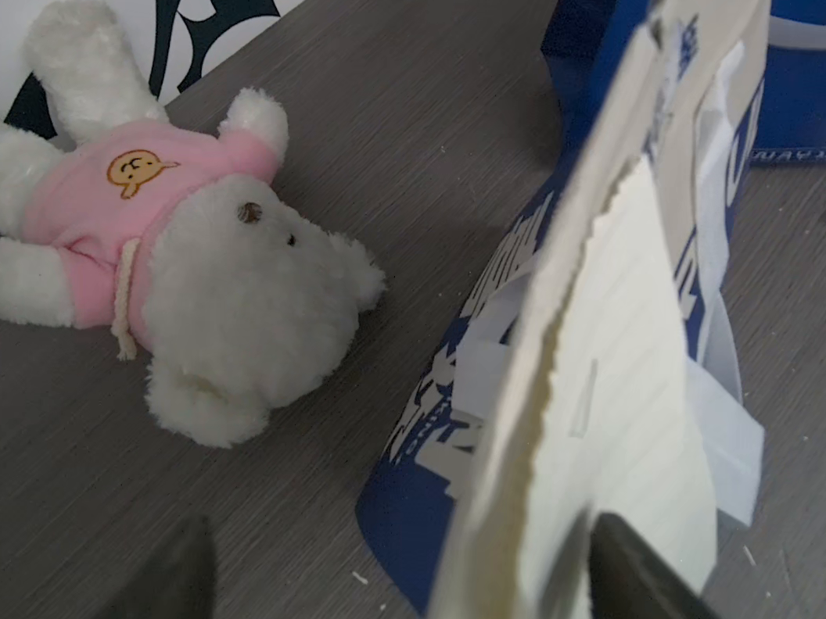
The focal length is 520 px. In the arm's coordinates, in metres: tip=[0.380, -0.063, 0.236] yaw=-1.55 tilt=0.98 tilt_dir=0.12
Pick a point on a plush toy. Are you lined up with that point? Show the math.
Plush toy: at (148, 207)
Spot straight below the gripper: (454, 555)
Error right in the picture ≈ -0.152 m
Error up in the picture ≈ 0.157 m
Picture right, in the arm's axes = (cos(yaw), sin(yaw)) = (cos(-1.55), sin(-1.55)) = (0.021, -1.000)
Picture up, in the arm's axes = (-sin(yaw), cos(yaw)) = (1.000, 0.021)
Move = error right * picture right + error up * picture up = -0.152 * (0.021, -1.000) + 0.157 * (1.000, 0.021) = (0.154, 0.155) m
Target = tip + move = (0.380, -0.063) + (0.154, 0.155) = (0.534, 0.092) m
Length of the move = sqrt(0.154^2 + 0.155^2) = 0.218 m
Lined up (within 0.02 m)? 0.218 >= 0.02, so no
